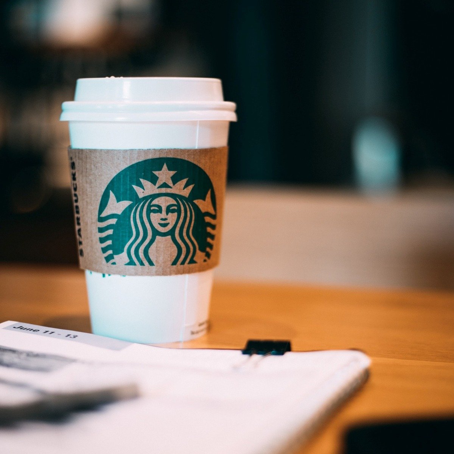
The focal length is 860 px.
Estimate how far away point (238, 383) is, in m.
0.386
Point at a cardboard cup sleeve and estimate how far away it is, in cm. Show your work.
Position in the image: (148, 209)
Endpoints: (75, 210), (222, 208)
Apparent size = sqrt((222 - 75)^2 + (210 - 208)^2) = 147 px
True size: about 7.7 cm
Depth = focal length * true size / apparent size = 860 * 7.7 / 147 = 45.0 cm
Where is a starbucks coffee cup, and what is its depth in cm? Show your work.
Position in the image: (149, 200)
Endpoints: (147, 79), (149, 342)
Apparent size = sqrt((149 - 147)^2 + (342 - 79)^2) = 263 px
True size: about 13.9 cm
Depth = focal length * true size / apparent size = 860 * 13.9 / 263 = 45.5 cm
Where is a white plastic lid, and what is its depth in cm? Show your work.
Position in the image: (148, 100)
Endpoints: (62, 104), (234, 103)
Apparent size = sqrt((234 - 62)^2 + (104 - 103)^2) = 172 px
True size: about 8.9 cm
Depth = focal length * true size / apparent size = 860 * 8.9 / 172 = 44.5 cm
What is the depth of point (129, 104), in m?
0.443
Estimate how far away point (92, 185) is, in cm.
45.4
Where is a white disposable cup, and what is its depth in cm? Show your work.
Position in the image: (148, 130)
Endpoints: (148, 77), (150, 342)
Apparent size = sqrt((150 - 148)^2 + (342 - 77)^2) = 265 px
True size: about 14.1 cm
Depth = focal length * true size / apparent size = 860 * 14.1 / 265 = 45.8 cm
